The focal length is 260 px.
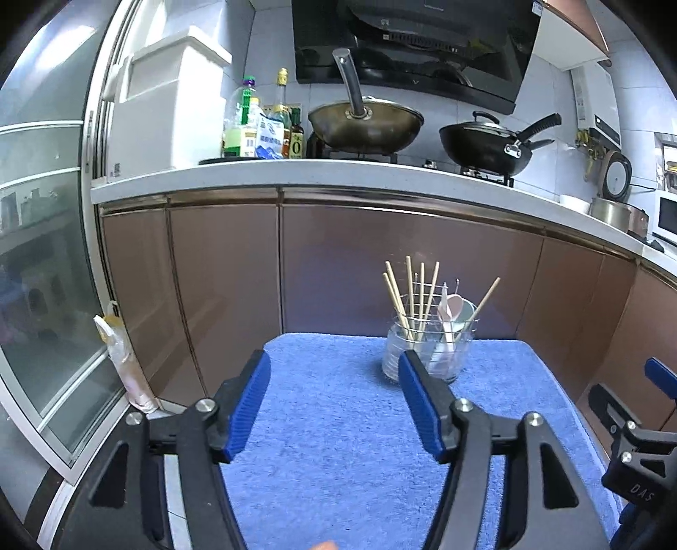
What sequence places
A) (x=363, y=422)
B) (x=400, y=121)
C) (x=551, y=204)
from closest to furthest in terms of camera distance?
(x=363, y=422)
(x=551, y=204)
(x=400, y=121)

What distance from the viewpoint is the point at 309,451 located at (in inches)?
11.04

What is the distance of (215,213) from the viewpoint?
1.474 feet

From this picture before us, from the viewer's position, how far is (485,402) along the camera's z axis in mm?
346

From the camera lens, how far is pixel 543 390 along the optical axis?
0.346 metres

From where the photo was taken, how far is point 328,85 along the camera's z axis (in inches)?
30.79

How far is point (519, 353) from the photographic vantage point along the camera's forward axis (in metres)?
0.457

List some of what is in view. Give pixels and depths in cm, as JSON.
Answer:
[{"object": "holder", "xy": [427, 351], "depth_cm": 37.9}]

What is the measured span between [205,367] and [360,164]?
23.80 inches

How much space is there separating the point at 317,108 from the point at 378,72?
42.1 cm

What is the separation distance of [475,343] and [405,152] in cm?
74.4

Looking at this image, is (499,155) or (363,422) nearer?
(363,422)

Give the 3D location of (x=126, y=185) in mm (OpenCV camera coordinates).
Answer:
(-475, -226, 415)

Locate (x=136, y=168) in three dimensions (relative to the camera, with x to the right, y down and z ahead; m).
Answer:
(-0.442, -0.259, 0.409)

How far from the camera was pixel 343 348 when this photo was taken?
1.608 feet

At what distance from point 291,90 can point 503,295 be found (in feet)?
3.254

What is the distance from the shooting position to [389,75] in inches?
27.63

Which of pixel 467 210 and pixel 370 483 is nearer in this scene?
pixel 370 483
